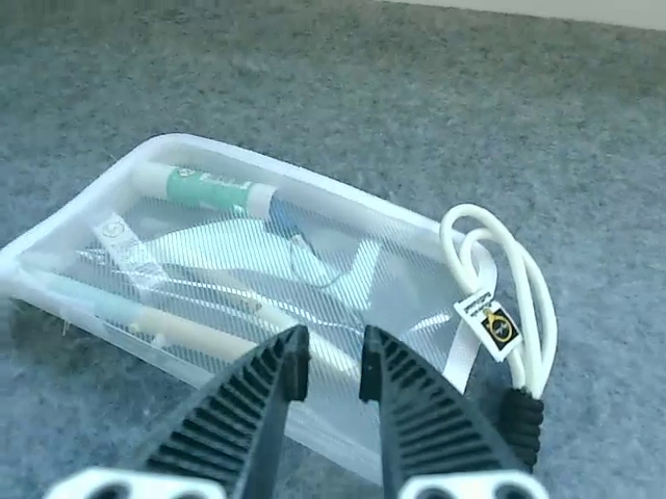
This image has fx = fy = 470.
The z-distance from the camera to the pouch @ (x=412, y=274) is 25.6 centimeters.
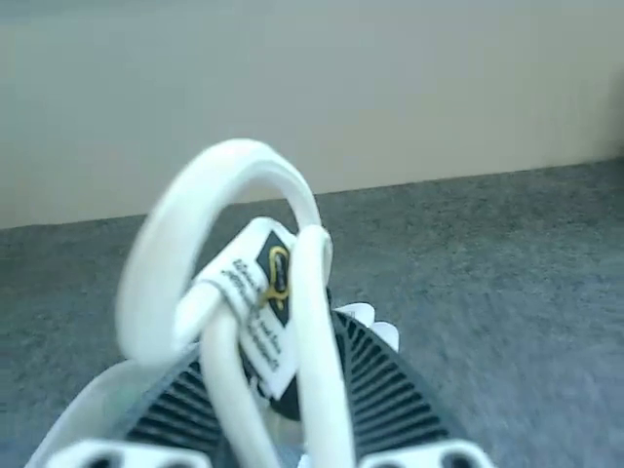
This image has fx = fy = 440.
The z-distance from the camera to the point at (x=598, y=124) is 44.3 centimeters.
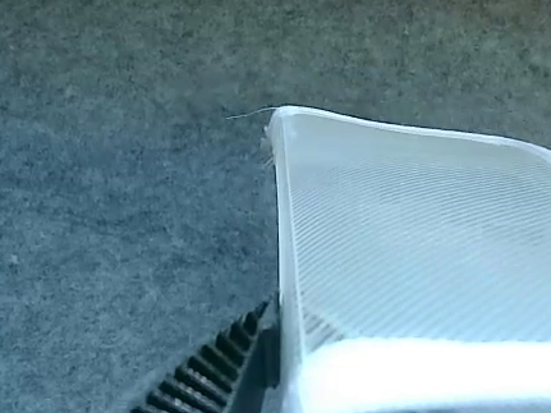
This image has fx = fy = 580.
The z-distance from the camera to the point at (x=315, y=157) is 24.9 centimeters.
